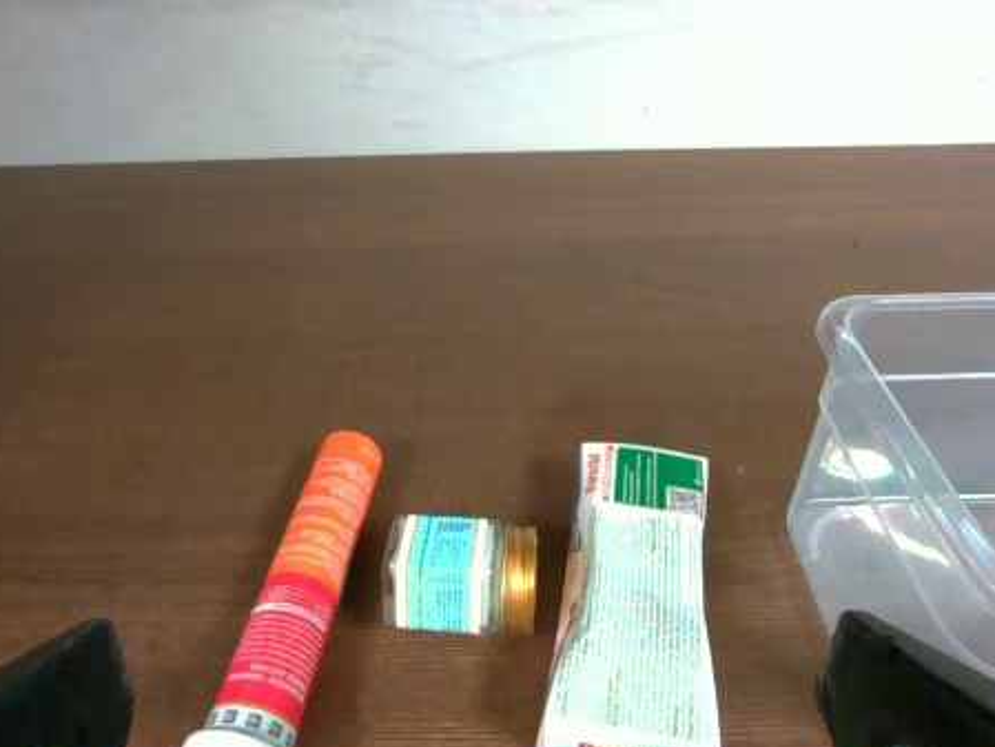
Determine if the container at pixel (976, 555) is positioned left of the end effector. Write 1 for yes and 0 for no.
Answer: 0
Suppose you drive the end effector forward by 20 centimetres. Would you still come up short of the container at pixel (976, 555)? Write 1 for yes and 0 for no.
Answer: 0
